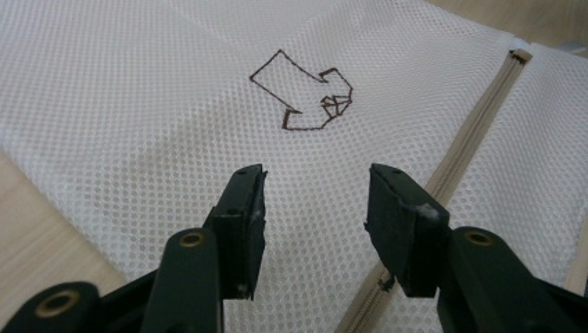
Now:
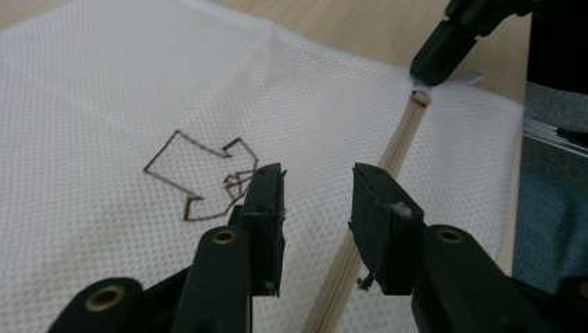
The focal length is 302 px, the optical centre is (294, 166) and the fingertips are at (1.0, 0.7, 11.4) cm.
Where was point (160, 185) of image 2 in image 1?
[263, 93]
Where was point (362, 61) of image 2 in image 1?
[457, 19]
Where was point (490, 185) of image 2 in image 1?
[584, 152]
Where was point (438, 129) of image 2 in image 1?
[537, 86]
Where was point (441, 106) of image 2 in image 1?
[541, 65]
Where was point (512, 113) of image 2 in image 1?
out of view
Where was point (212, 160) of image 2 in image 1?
[310, 82]
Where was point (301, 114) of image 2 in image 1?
[394, 57]
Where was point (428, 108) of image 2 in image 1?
[528, 64]
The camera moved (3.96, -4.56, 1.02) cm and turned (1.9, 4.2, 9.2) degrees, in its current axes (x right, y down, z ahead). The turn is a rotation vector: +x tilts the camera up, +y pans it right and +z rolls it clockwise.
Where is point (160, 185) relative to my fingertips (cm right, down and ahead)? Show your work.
In image 1: (263, 93)
Lens distortion: small
With the camera's turn undone = (263, 93) rotated by (-1.9, -4.2, -9.2) degrees = (230, 110)
Disparity in y = 110 - 185 = -75 px
Pixels from centre = 110 - 166 = -56 px
Depth = (focal length · move down - pixels from centre · move ahead) / disparity = (302 · (-4.56) - (-56) · 1.02) / (-75) = (-1377.12 - (-57.12)) / (-75) = -1320 / (-75) = 17.6 cm
Right of the camera = (x - centre x) · depth / focal length = (160 - 294) · 17.6 / 302 = -7.8 cm
Down from the camera = (y - centre y) · depth / focal length = (185 - 166) · 17.6 / 302 = 1.1 cm
From the fingertips = (right, down, depth) - fingertips = (-7.8, 1.1, 17.6) - (1.0, 0.7, 11.4) = (-8.8, 0.4, 6.2) cm
Between the fingers? no
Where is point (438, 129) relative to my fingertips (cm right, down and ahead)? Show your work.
In image 1: (537, 86)
Lens distortion: small
With the camera's turn undone = (537, 86) rotated by (-1.9, -4.2, -9.2) degrees = (487, 67)
Disparity in y = 67 - 129 = -62 px
Pixels from centre = 67 - 166 = -99 px
Depth = (focal length · move down - pixels from centre · move ahead) / disparity = (302 · (-4.56) - (-99) · 1.02) / (-62) = (-1377.12 - (-100.98)) / (-62) = -1276.14 / (-62) = 20.6 cm
Right of the camera = (x - centre x) · depth / focal length = (438 - 294) · 20.6 / 302 = 9.8 cm
Down from the camera = (y - centre y) · depth / focal length = (129 - 166) · 20.6 / 302 = -2.5 cm
From the fingertips = (right, down, depth) - fingertips = (9.8, -2.5, 20.6) - (1.0, 0.7, 11.4) = (8.8, -3.2, 9.2) cm
Between the fingers? no
